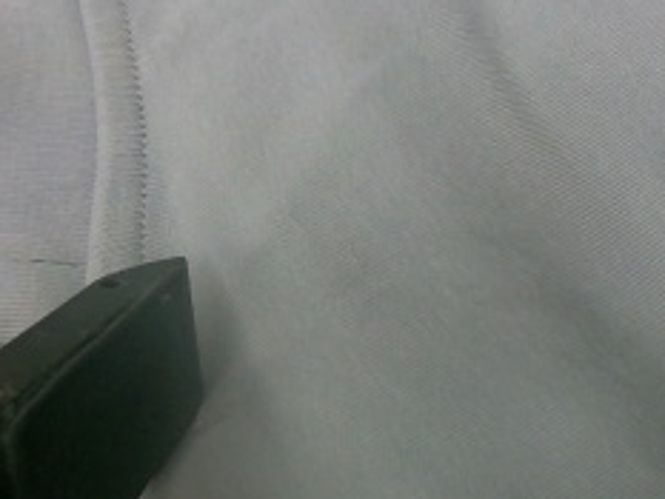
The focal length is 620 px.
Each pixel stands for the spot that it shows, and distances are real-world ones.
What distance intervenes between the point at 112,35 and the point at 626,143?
0.114 m

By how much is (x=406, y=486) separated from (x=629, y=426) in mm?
36

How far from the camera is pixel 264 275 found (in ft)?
0.379

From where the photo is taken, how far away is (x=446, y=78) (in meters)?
0.117

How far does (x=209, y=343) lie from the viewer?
11.5cm

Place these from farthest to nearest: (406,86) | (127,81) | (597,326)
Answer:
(127,81)
(406,86)
(597,326)

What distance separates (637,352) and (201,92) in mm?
100

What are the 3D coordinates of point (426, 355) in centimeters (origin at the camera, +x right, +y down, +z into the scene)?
(1.6, 1.8, 10.4)

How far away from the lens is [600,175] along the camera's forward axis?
0.103 meters

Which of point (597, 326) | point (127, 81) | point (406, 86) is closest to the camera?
point (597, 326)

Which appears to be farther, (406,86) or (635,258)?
(406,86)

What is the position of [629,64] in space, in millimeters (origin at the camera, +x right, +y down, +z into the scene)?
(57, -36, 112)

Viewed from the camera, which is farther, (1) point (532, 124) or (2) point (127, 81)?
(2) point (127, 81)

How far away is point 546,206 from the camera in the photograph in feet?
0.341

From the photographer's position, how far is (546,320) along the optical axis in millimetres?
100

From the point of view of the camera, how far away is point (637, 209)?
3.90 inches

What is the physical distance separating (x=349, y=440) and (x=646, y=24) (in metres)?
0.104

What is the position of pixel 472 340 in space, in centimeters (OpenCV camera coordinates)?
(2.4, 1.5, 10.3)

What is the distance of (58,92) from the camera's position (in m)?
0.145

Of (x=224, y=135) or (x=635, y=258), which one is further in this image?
(x=224, y=135)

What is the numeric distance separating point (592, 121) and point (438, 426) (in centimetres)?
6.0

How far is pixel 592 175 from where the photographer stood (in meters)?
0.103
